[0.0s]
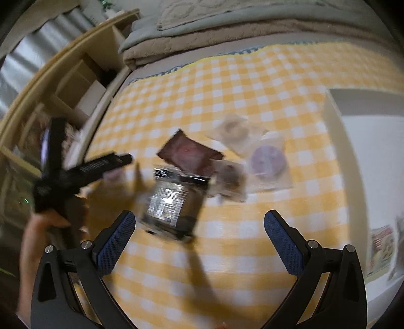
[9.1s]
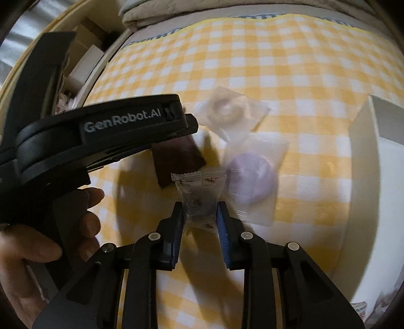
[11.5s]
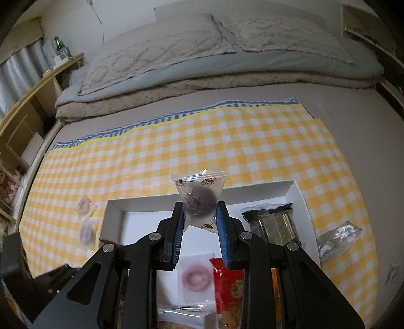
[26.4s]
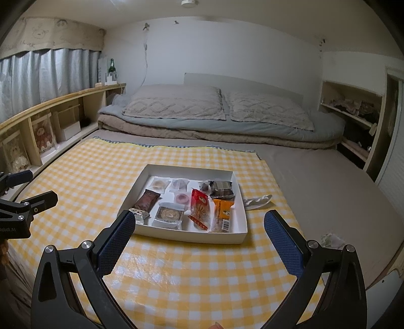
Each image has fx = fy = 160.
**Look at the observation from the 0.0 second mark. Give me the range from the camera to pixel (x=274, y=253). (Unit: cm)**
about 12.7 cm

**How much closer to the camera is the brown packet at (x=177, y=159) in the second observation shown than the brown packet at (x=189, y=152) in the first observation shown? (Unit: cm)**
6.7 cm

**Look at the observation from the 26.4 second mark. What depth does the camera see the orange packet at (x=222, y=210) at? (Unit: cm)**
about 40.1 cm

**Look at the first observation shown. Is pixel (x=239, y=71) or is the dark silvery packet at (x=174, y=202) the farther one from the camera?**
pixel (x=239, y=71)

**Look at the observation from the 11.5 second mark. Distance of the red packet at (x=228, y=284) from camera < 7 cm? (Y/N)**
N

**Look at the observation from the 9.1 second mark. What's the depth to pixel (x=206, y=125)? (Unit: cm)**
about 14.8 cm

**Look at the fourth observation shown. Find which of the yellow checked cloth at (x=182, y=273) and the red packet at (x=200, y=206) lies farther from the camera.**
the red packet

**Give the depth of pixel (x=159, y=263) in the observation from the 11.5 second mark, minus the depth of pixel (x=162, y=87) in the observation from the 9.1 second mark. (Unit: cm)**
-12.8 cm

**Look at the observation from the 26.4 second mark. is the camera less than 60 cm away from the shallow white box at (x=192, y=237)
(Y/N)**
Y

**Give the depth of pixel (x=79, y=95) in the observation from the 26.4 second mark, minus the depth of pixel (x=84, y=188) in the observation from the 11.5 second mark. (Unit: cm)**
34.5 cm

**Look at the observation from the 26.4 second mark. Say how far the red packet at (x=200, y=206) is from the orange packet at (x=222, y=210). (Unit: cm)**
about 5.8 cm

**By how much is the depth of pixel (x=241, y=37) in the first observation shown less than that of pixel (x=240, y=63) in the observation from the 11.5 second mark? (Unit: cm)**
8.0 cm

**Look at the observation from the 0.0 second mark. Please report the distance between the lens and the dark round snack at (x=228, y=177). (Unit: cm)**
about 18.3 cm

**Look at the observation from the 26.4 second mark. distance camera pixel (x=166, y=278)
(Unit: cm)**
about 25.2 cm

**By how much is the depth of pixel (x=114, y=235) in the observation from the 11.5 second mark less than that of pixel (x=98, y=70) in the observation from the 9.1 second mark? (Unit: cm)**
11.4 cm

